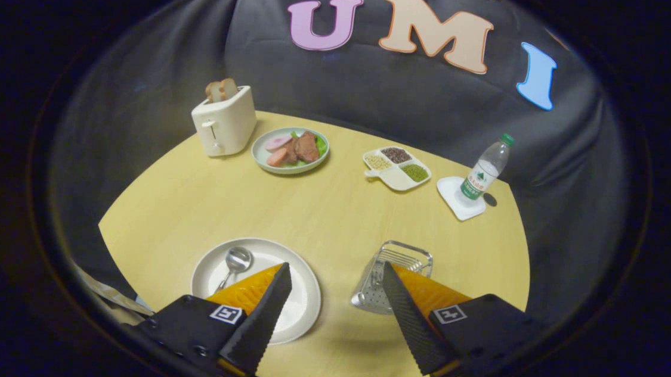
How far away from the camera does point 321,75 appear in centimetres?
57.9

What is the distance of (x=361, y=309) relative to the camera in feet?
0.80

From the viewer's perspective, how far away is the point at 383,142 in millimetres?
597

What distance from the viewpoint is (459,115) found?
1.593ft

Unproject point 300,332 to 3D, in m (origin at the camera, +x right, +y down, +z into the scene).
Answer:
(-0.052, 0.231, 0.198)

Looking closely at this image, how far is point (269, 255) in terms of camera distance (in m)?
0.30

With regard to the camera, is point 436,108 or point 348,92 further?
point 348,92

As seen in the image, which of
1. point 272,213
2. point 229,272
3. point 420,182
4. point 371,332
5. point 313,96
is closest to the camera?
point 371,332

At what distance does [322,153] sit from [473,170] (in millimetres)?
368

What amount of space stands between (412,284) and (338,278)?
0.688 ft

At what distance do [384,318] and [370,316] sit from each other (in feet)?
0.07

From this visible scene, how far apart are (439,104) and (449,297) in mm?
617

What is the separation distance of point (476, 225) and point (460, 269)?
139mm

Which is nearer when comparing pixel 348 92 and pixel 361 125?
pixel 348 92

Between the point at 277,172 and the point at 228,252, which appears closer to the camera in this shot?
the point at 228,252

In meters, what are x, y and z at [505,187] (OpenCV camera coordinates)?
(0.534, -0.004, 0.442)

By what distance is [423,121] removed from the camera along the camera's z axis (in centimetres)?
56.6

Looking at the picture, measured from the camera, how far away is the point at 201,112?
0.38 metres

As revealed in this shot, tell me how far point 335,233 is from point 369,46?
612mm

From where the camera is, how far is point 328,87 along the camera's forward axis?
0.61 m

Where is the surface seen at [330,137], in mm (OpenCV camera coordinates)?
(-16, -183, 596)

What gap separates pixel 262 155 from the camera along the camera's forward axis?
19.94 inches

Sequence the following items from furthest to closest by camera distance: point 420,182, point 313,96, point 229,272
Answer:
point 313,96
point 420,182
point 229,272
